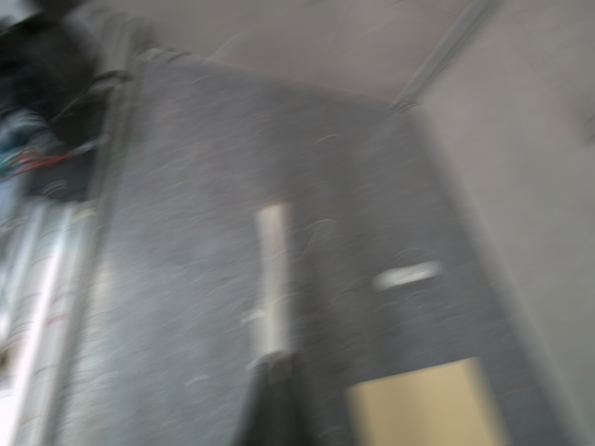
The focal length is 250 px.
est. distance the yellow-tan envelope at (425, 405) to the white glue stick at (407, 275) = 17 cm
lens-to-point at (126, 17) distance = 49 cm
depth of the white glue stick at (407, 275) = 42 cm
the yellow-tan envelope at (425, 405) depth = 36 cm
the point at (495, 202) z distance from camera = 57 cm
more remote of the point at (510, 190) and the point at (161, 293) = the point at (510, 190)
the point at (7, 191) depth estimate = 28 cm
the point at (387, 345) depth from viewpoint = 38 cm
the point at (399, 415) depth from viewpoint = 34 cm
